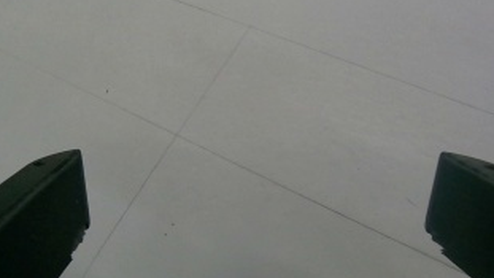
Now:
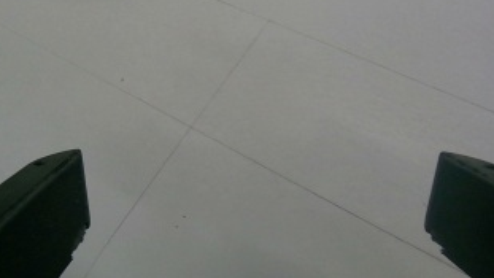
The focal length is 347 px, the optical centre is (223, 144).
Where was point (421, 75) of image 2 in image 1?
[402, 74]
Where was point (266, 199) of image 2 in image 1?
[253, 203]
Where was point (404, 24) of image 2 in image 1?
[383, 25]
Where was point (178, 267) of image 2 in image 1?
[169, 275]
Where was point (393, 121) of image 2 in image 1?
[376, 120]
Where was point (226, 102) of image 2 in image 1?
[211, 108]
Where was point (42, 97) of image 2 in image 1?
[27, 111]
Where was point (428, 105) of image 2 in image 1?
[410, 103]
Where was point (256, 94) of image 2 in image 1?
[241, 99]
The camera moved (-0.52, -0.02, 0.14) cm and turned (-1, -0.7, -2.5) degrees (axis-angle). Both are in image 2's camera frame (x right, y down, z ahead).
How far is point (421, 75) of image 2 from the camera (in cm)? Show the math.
Same point in image 1: (402, 74)
Lens distortion: small
With the camera's turn undone = (402, 74) rotated by (1, 0.7, 2.5) degrees = (411, 75)
Disparity in x = 411 - 421 = -10 px
Pixels from centre = 411 - 223 = 188 px
Depth = (focal length * move right - pixels from centre * move ahead) / disparity = (347 * (-0.52) - 188 * 0.14) / (-10) = (-180.44 - 26.32) / (-10) = -206.76 / (-10) = 20.7 cm
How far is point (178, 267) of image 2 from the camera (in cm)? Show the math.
Same point in image 1: (169, 275)
Lens distortion: small
With the camera's turn undone = (169, 275) rotated by (1, 0.7, 2.5) degrees = (168, 266)
Disparity in x = 168 - 178 = -10 px
Pixels from centre = 168 - 223 = -55 px
Depth = (focal length * move right - pixels from centre * move ahead) / disparity = (347 * (-0.52) - (-55) * 0.14) / (-10) = (-180.44 - (-7.7)) / (-10) = -172.74 / (-10) = 17.3 cm
